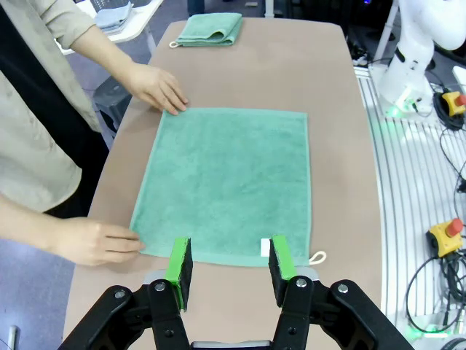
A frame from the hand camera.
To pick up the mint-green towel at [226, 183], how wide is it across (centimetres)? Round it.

34 centimetres

